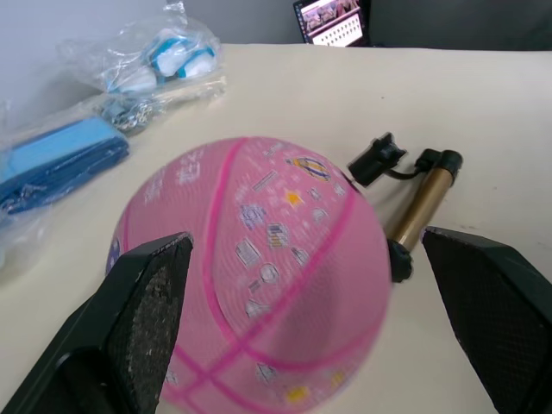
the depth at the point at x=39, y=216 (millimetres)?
423 mm
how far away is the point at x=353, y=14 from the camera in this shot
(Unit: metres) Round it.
1.10 m
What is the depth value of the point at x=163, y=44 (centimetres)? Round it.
59 cm
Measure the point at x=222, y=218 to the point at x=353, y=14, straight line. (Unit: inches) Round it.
46 in
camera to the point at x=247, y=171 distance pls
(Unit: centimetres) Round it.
16 cm
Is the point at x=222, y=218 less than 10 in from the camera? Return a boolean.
True
